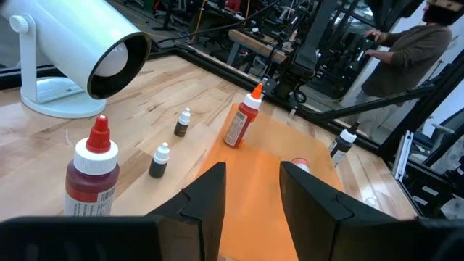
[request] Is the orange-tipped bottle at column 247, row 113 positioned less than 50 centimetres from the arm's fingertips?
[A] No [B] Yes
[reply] B
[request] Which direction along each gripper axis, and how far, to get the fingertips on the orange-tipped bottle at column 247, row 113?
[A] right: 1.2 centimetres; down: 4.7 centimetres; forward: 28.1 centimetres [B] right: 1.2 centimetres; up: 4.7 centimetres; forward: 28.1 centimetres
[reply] A
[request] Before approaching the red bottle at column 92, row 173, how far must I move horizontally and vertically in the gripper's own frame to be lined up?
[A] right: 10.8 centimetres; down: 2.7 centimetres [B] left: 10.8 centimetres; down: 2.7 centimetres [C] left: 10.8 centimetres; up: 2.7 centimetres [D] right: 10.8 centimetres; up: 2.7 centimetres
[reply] B
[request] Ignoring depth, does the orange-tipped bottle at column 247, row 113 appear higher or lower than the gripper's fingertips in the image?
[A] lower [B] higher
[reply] B
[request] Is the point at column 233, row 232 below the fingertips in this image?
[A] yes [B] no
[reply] A
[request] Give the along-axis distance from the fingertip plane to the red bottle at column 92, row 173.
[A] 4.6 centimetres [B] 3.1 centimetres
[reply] A
